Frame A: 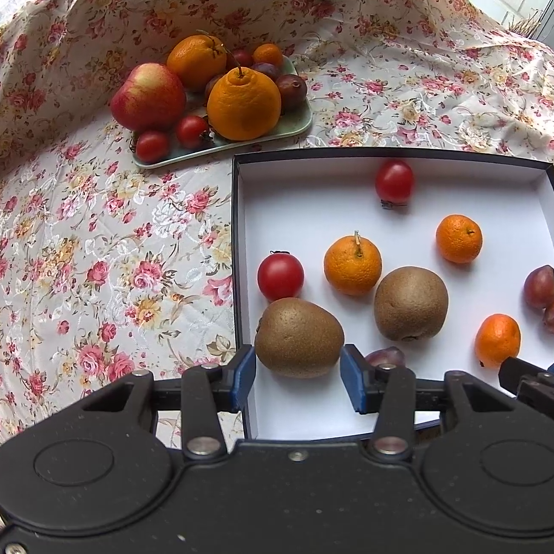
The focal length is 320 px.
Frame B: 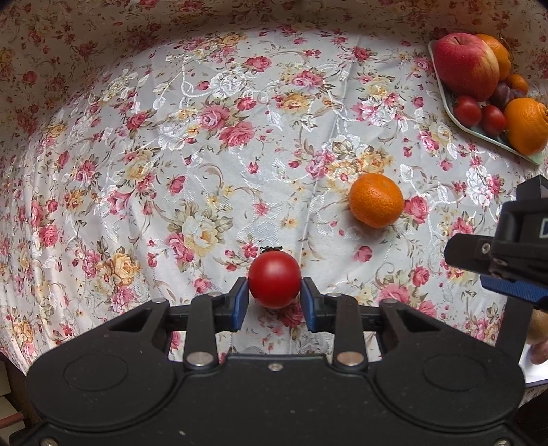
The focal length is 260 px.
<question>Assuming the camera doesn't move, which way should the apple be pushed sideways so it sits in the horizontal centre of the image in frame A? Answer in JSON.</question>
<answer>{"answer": "right"}</answer>
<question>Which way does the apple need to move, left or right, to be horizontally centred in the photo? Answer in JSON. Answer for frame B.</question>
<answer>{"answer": "left"}</answer>
